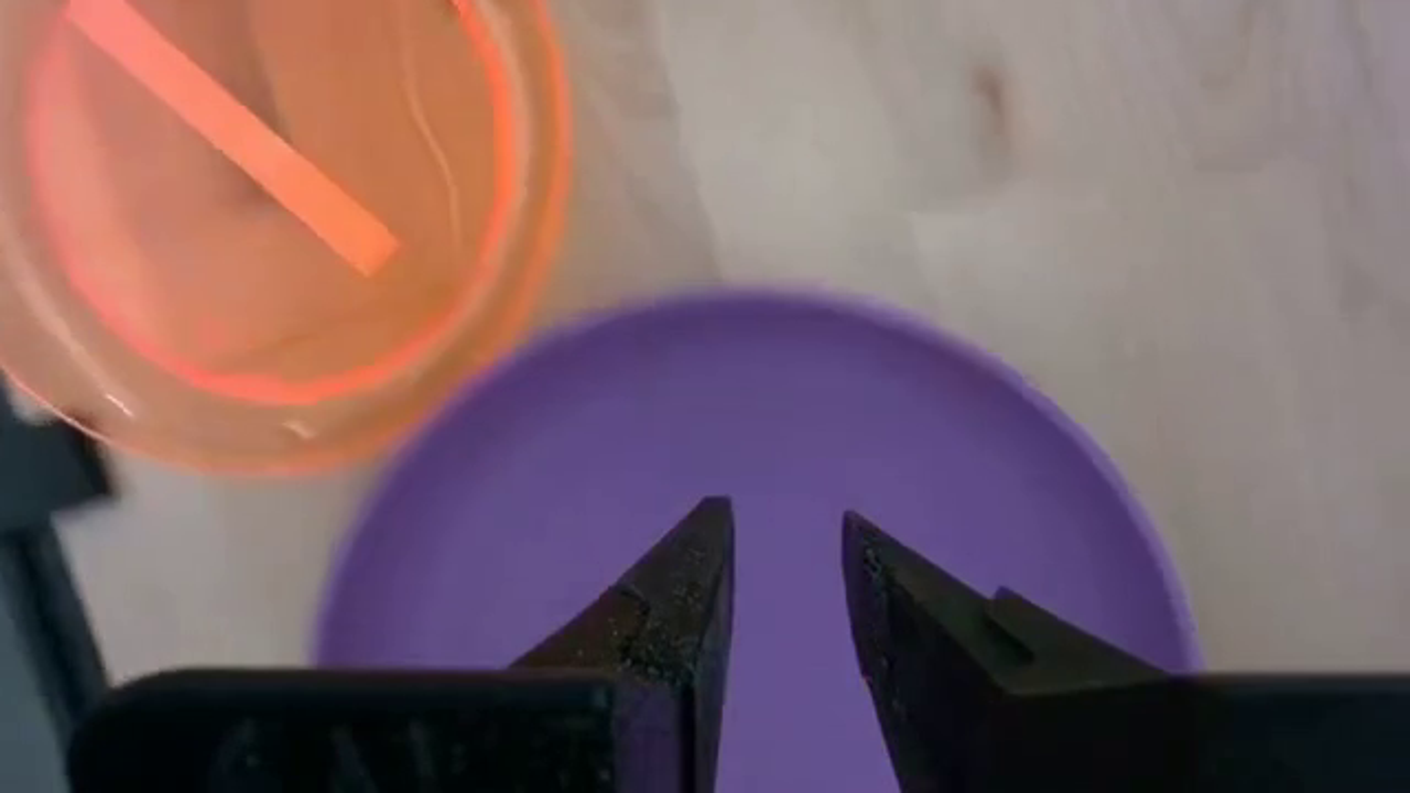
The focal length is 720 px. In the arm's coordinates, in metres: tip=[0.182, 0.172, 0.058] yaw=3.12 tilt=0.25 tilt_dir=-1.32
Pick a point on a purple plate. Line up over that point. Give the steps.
Purple plate: at (884, 461)
Where the gripper would land: (771, 448)
Error right in the image ≈ 0.026 m
Error up in the image ≈ -0.002 m
Image right, in the arm's axes = (cos(yaw), sin(yaw)) = (cos(3.12), sin(3.12)) = (-1.000, 0.022)
Image up, in the arm's axes = (-sin(yaw), cos(yaw)) = (-0.022, -1.000)
Move = error right × image right + error up × image up = 0.026 × (-1.000, 0.022) + (-0.002) × (-0.022, -1.000) = (-0.026, 0.003) m
Target = tip + move = (0.182, 0.172) + (-0.026, 0.003) = (0.156, 0.175) m
Length of the move = √((-0.026)² + 0.003²) = 0.026 m
Lined up to begin with (within 0.02 m)? 0.026 ≥ 0.02, so no
